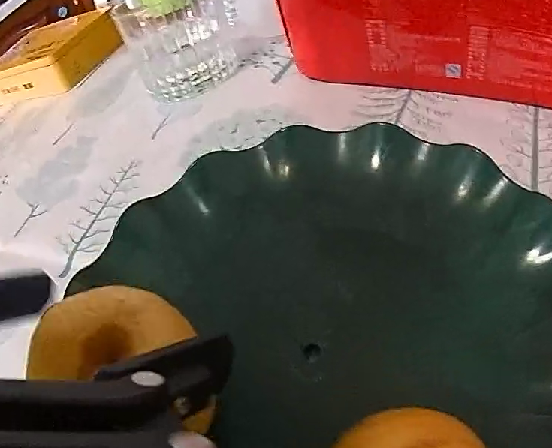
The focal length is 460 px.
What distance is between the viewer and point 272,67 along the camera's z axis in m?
0.348

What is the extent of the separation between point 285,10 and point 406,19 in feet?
0.268

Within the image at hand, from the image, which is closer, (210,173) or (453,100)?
(210,173)

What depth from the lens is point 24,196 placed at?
329 mm

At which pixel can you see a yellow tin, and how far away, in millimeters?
(48, 57), 408 millimeters

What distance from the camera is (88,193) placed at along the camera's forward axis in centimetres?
30.1

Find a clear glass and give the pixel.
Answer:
(183, 34)

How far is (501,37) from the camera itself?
0.752ft

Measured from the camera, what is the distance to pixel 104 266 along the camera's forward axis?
0.707ft

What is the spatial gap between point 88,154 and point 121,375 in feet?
0.908

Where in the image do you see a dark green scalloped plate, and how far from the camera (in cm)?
[390,245], 20.0 cm

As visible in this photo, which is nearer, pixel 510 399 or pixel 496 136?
pixel 510 399

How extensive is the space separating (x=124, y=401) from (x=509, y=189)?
176mm

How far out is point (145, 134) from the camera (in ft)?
1.076

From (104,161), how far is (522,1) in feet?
0.933

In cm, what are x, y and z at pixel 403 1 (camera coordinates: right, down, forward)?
(6.2, -13.0, 23.4)

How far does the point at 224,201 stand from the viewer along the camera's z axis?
234 millimetres

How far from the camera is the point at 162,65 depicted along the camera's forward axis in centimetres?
34.1

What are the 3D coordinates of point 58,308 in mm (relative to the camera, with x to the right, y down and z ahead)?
(-80, 25, 153)

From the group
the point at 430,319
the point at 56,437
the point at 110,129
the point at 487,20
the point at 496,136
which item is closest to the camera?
the point at 56,437
